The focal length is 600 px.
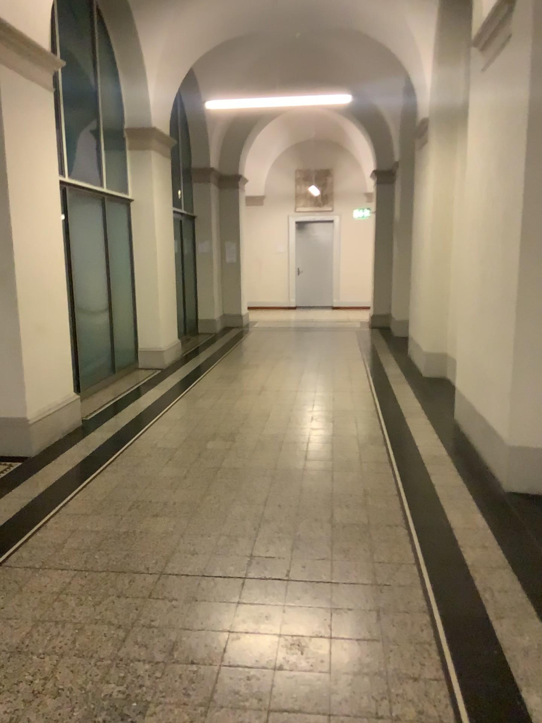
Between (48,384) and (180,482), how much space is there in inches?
64.9

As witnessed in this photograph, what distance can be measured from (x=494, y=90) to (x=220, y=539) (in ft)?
10.8

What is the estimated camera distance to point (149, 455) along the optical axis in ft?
14.6

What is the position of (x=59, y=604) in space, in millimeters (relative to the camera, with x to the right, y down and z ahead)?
(-900, 1072, 2561)

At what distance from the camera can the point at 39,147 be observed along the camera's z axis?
444 centimetres

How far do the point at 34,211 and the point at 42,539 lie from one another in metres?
2.47

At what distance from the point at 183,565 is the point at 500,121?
324 cm

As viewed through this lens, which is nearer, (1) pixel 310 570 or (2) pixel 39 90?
(1) pixel 310 570

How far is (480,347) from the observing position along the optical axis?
4.22m

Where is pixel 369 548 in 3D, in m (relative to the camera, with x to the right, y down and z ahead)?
(0.50, 0.97, 3.00)

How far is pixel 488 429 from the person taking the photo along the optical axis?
13.5 feet

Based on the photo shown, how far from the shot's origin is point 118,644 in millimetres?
2295

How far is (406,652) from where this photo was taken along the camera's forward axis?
87.6 inches

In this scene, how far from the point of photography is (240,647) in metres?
2.27

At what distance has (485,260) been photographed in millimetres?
4113

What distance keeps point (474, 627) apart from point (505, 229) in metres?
2.41

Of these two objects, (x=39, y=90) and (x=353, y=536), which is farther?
(x=39, y=90)

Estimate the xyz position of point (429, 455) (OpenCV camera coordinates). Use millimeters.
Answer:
(1145, 727, 4305)

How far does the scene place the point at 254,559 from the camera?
291 centimetres

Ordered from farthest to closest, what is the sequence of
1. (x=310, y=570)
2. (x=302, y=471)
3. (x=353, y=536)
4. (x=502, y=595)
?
(x=302, y=471)
(x=353, y=536)
(x=310, y=570)
(x=502, y=595)

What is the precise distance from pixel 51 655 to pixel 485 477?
2.78 meters

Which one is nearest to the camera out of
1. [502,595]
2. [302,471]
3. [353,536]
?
[502,595]

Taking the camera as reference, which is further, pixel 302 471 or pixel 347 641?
pixel 302 471
